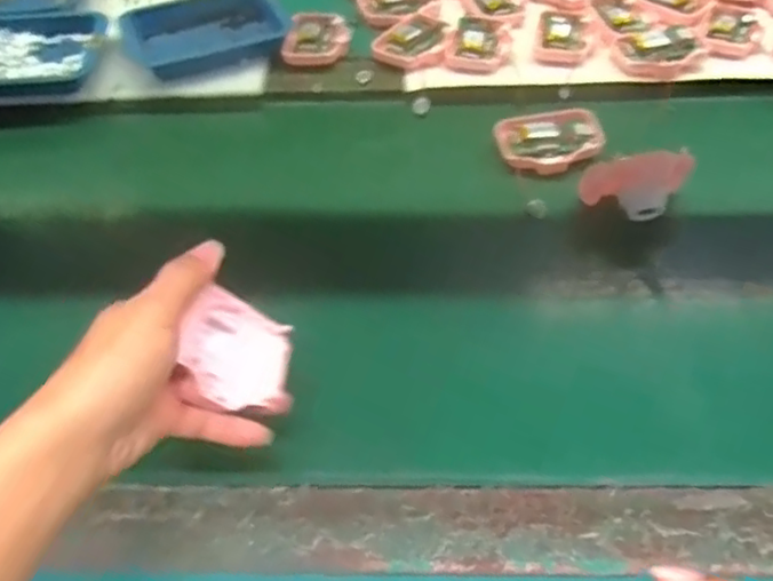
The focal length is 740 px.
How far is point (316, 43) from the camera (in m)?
0.72
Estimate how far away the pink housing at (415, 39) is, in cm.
72.2
